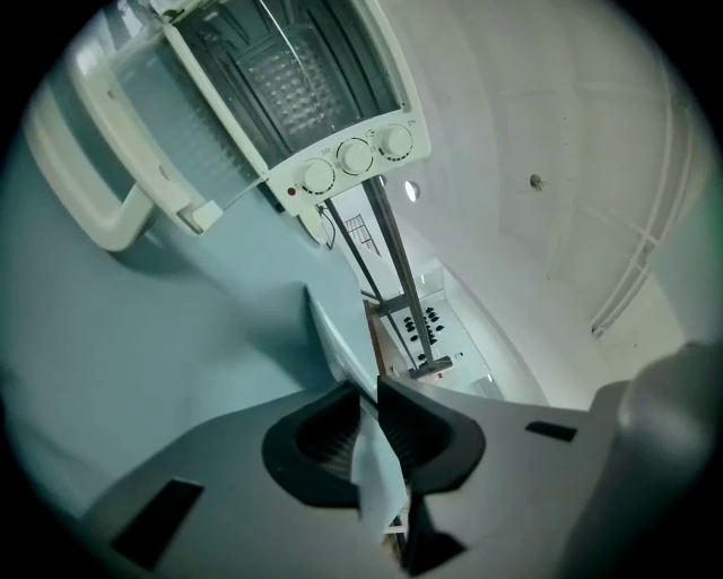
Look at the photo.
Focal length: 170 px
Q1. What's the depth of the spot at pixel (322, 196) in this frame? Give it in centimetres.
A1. Roughly 23.5 centimetres

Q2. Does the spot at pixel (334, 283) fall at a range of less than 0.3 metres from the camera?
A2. No

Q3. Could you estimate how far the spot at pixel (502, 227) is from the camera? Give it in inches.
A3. Roughly 101.9 inches

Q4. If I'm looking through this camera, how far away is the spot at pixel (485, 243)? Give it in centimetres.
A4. Roughly 294.6 centimetres

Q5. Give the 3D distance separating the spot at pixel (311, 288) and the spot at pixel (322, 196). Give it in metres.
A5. Roughly 0.151 metres

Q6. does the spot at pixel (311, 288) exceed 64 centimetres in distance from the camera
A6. No

